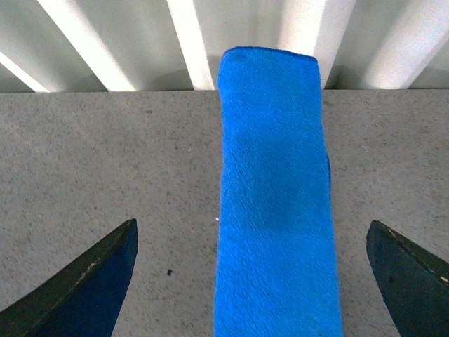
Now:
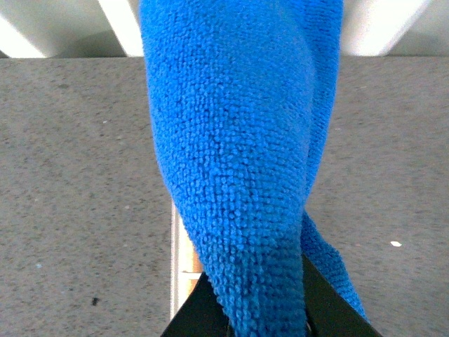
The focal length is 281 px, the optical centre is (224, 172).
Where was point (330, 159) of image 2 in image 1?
[357, 171]
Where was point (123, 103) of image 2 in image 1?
[193, 125]
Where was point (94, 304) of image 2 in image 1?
[168, 274]
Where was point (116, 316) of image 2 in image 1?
[185, 285]
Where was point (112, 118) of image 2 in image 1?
[184, 135]
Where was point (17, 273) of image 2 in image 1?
hidden
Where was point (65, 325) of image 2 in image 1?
[147, 288]
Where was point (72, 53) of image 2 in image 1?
[154, 87]
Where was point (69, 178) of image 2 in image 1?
[151, 179]
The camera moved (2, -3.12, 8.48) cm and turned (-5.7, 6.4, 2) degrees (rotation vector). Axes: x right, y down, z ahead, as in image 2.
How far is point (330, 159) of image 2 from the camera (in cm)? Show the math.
In image 1: (357, 171)
Lens distortion: small
Without the rotation = (357, 171) rotated by (5.7, -6.4, -2) degrees = (320, 140)
Shift in y = 140 - 159 = -19 px
Pixels from centre = 140 - 172 = -32 px
Depth = (focal length · move down - pixels from centre · move ahead) / shift = (281 · (-3.12) - (-32) · 8.48) / (-19) = (-876.72 - (-271.36)) / (-19) = -605.36 / (-19) = 31.9 cm
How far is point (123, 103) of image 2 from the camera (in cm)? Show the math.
In image 1: (193, 125)
Lens distortion: small
Without the rotation = (193, 125) rotated by (5.7, -6.4, -2) degrees = (157, 96)
Shift in x = 157 - 123 = 34 px
Pixels from centre = 157 - 224 = -67 px
Depth = (focal length · move right - pixels from centre · move ahead) / shift = (281 · 2 - (-67) · 8.48) / 34 = (562 - (-568.16)) / 34 = 1130.16 / 34 = 33.2 cm
